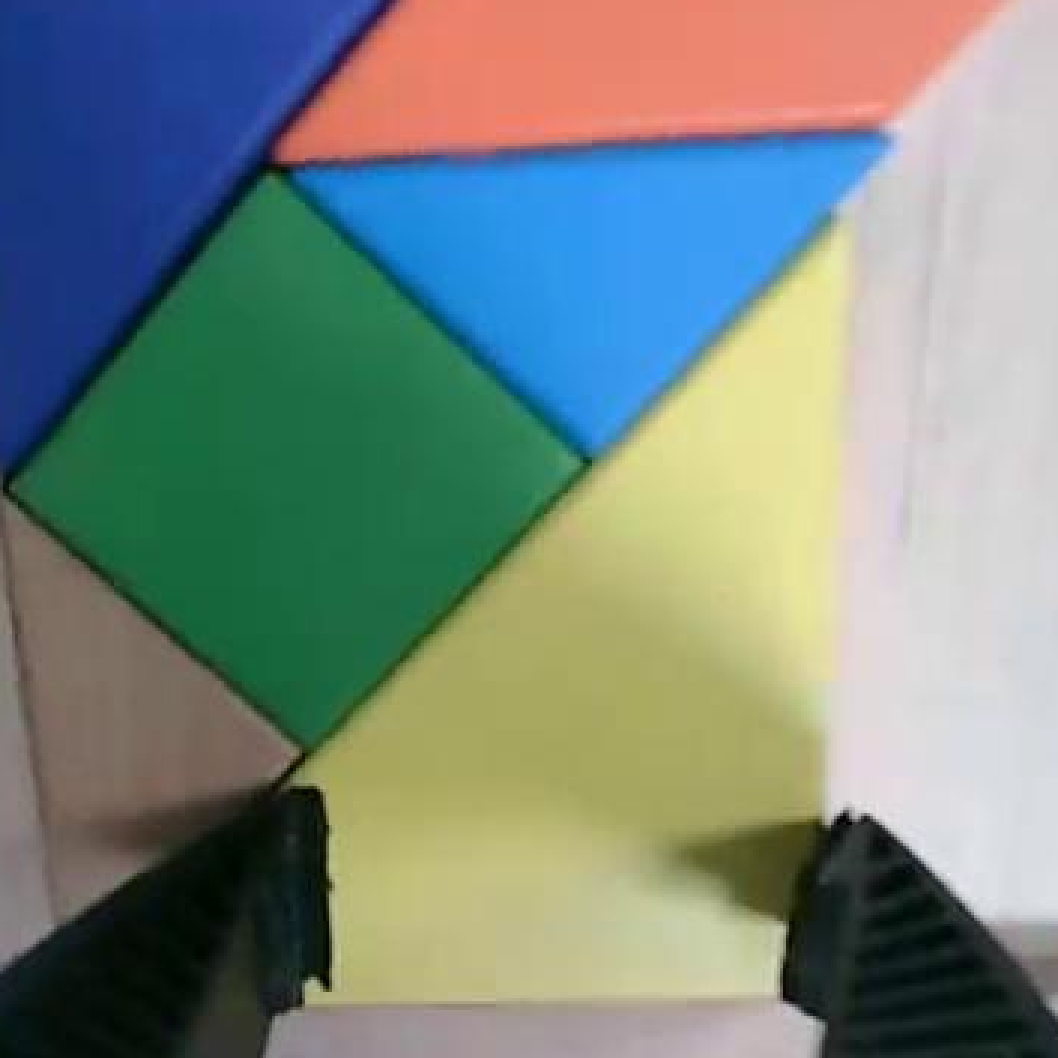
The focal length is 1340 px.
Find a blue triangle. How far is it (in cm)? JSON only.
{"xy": [587, 273], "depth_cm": 12.8}
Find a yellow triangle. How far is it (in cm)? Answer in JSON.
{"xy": [575, 796], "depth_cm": 14.3}
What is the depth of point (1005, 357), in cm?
13.9
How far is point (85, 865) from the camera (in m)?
0.149
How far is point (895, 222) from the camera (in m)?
0.136
